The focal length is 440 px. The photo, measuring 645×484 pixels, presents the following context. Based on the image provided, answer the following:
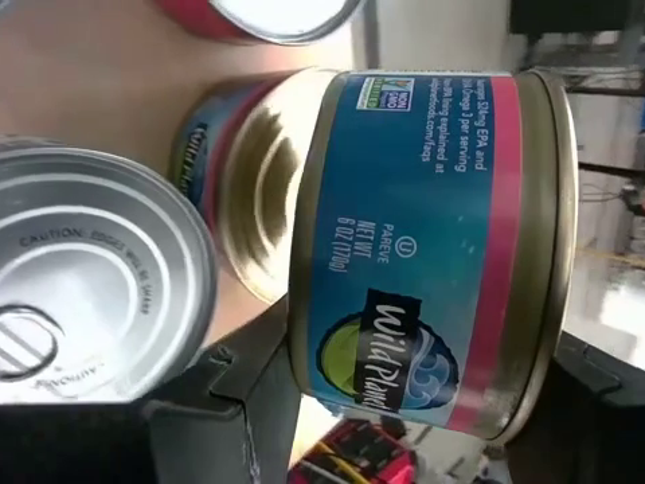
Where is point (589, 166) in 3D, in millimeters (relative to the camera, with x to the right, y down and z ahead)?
(1773, -505, 2761)

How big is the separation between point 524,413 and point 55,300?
11.3cm

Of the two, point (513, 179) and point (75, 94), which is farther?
point (75, 94)

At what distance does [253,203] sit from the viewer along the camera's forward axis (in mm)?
138

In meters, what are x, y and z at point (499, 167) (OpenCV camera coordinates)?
(0.029, -0.012, 0.069)

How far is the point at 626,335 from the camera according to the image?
4370 millimetres

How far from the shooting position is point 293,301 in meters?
0.080

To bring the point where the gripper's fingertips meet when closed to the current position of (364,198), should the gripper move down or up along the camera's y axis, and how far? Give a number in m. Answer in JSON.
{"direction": "up", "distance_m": 0.025}

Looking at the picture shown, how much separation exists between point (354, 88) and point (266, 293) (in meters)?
0.084

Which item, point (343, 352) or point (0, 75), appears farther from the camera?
point (0, 75)

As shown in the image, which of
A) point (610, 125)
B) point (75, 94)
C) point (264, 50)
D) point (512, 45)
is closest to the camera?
point (75, 94)

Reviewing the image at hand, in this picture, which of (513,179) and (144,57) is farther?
(144,57)

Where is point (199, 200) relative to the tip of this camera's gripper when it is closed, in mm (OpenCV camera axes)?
(-58, -31, 36)

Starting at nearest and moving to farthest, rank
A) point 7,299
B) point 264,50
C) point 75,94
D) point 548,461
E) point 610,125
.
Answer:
1. point 548,461
2. point 7,299
3. point 75,94
4. point 264,50
5. point 610,125

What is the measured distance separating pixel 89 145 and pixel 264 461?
0.378 ft

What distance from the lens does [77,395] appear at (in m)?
0.127

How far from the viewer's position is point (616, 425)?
0.052 meters

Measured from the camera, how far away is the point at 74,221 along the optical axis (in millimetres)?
116

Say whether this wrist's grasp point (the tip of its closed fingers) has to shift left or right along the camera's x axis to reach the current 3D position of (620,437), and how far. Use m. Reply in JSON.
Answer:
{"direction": "right", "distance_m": 0.018}

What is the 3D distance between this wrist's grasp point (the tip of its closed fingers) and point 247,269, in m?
0.055

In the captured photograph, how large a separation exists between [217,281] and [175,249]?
19 mm

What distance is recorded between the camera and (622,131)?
319.7cm

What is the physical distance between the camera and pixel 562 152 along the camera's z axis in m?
0.069

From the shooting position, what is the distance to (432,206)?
0.070 m

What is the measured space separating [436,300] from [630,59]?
253.7cm

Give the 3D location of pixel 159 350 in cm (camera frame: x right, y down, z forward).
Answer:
(-5.0, 3.4, 14.0)

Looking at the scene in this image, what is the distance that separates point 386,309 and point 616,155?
13.093ft
